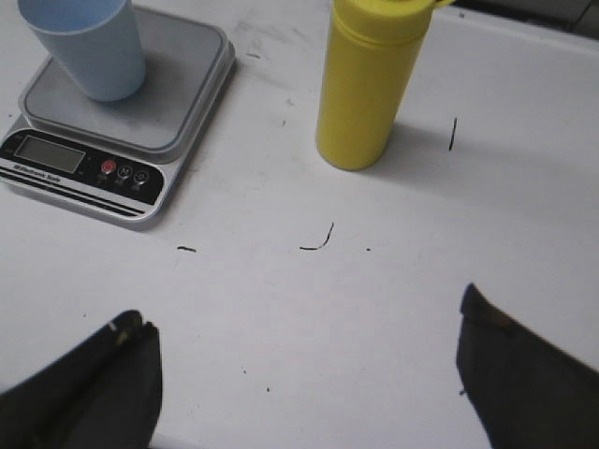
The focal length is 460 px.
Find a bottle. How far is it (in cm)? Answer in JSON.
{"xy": [375, 35], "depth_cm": 27.3}
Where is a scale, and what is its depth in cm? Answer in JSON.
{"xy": [107, 161], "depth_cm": 38.0}
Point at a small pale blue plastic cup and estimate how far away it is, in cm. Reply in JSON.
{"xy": [90, 35], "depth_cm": 30.9}
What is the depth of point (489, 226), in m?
0.392
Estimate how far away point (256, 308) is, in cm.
35.4
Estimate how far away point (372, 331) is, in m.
0.349
